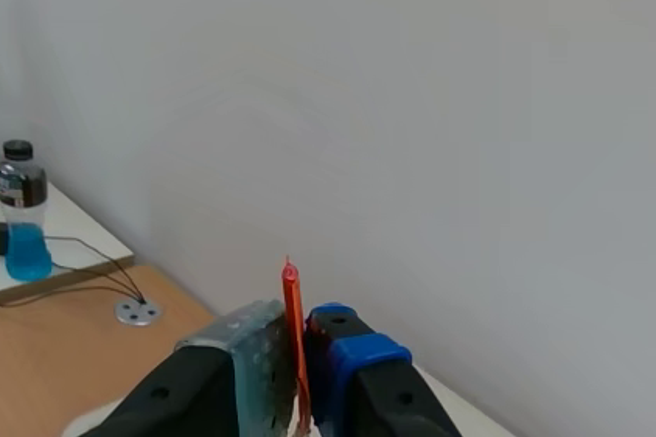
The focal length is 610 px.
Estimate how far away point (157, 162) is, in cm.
100.2
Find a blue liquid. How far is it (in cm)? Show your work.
Location: (30, 262)
Edge pixels: (29, 224), (29, 280)
Apparent size = 280 - 224 = 56 px
True size ~ 9.2 cm
Depth = focal length * true size / apparent size = 610 * 9.2 / 56 = 100.2 cm
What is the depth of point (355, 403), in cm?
10.1
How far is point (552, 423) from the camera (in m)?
0.69
